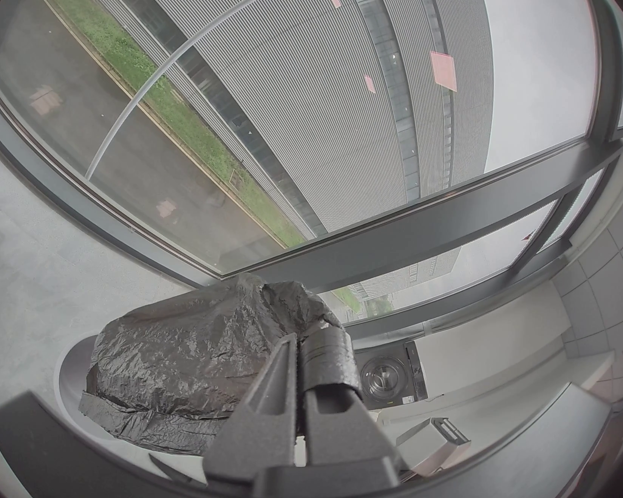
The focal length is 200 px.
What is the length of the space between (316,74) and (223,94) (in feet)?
0.573

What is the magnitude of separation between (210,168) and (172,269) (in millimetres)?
407

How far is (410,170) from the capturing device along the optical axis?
19.06 inches

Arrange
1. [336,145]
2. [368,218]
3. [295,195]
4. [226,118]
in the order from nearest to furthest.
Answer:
[226,118] → [336,145] → [295,195] → [368,218]

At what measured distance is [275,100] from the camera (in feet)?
0.998

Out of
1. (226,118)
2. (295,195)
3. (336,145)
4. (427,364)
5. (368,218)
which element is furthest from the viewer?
(427,364)

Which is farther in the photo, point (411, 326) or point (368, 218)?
point (411, 326)

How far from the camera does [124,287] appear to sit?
0.441m

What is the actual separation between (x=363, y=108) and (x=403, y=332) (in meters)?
2.228

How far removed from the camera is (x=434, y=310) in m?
1.772

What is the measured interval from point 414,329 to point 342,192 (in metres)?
2.056

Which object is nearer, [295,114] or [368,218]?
[295,114]

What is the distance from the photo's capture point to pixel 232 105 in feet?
0.973

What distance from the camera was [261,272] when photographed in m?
0.760

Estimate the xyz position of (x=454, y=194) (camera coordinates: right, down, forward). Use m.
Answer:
(0.490, -0.176, 0.570)

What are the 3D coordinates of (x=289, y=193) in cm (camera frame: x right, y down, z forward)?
(-5.8, -14.7, 50.6)

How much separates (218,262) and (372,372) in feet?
6.389

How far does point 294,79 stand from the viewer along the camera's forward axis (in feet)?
0.907

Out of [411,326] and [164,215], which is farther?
[411,326]

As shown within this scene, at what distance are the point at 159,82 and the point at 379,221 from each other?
2.252 feet

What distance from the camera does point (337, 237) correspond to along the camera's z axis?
0.676 metres

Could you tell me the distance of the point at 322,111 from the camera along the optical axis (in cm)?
33.6

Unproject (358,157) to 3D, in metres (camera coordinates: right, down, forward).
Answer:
(0.115, -0.217, 0.437)
